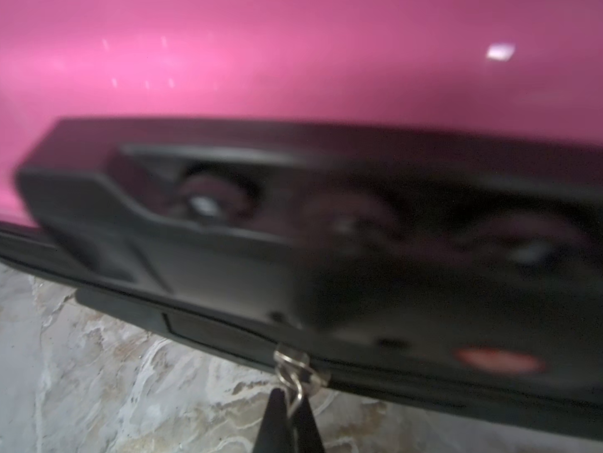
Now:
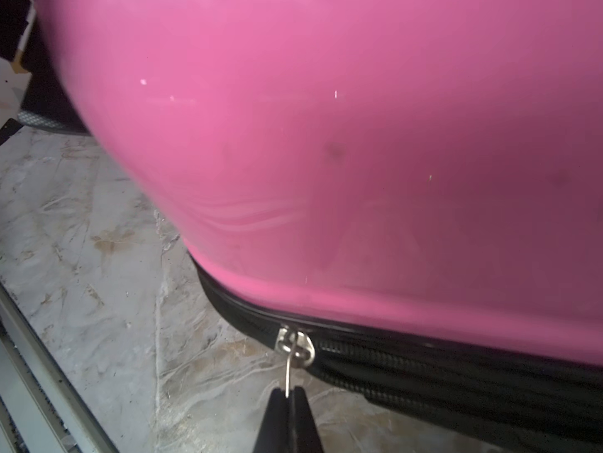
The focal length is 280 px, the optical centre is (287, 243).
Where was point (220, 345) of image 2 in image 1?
[122, 446]
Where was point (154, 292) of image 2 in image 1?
[33, 387]
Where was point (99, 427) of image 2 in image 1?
out of view
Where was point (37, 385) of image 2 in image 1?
out of view
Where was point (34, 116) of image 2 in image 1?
moved
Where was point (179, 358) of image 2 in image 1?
out of view
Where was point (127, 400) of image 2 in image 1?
out of view
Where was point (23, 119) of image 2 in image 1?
moved
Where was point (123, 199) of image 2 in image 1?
out of view
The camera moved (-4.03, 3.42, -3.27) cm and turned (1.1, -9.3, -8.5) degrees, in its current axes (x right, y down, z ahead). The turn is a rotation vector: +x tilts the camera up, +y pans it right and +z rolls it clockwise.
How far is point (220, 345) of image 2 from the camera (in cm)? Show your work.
In image 1: (122, 446)
Lens distortion: small, but non-square pixels can throw off triangulation
Estimated depth: about 23.1 cm
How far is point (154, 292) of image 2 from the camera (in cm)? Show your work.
In image 1: (33, 387)
Lens distortion: small, but non-square pixels can throw off triangulation
Estimated depth: about 27.0 cm
